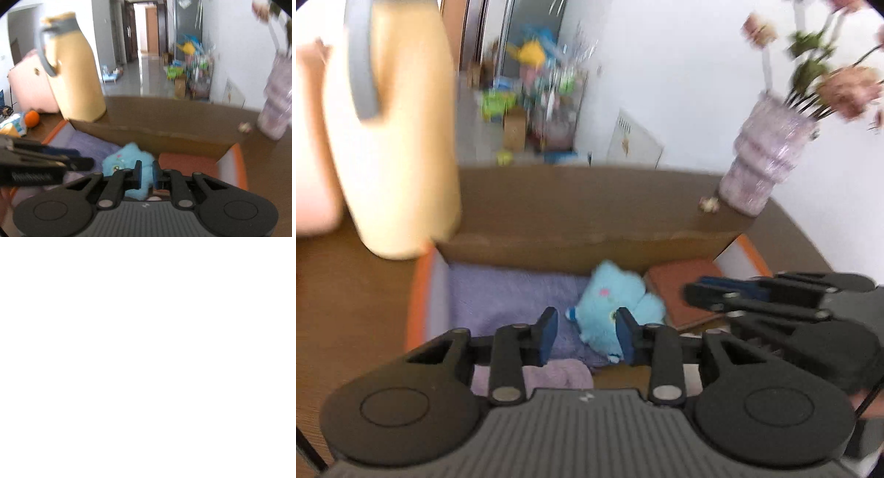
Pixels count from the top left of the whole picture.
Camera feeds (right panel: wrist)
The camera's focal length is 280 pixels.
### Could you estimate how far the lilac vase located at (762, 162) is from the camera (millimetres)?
Roughly 413 mm.

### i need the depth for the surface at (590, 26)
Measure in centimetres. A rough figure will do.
Roughly 152 cm.

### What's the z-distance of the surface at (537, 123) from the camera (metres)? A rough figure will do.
Roughly 1.90 m.

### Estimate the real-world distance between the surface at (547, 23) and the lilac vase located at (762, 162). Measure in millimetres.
Roughly 2630 mm.

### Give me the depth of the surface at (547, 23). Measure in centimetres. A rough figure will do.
Roughly 199 cm.

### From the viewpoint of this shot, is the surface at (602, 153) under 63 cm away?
No.

